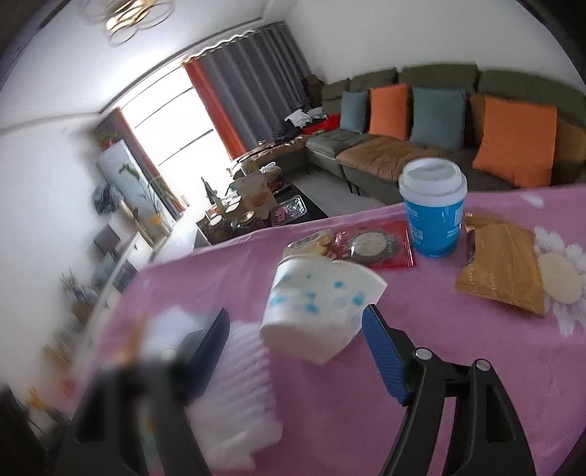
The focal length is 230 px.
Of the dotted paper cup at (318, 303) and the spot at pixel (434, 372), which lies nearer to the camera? the spot at pixel (434, 372)
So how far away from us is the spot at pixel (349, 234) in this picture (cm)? 22.3 cm
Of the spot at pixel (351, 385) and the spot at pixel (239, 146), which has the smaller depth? the spot at pixel (351, 385)
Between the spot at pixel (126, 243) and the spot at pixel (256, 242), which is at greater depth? the spot at pixel (126, 243)
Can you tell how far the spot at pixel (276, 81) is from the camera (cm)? 260.8 cm
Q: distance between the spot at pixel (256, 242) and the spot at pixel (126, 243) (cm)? 282.6 cm
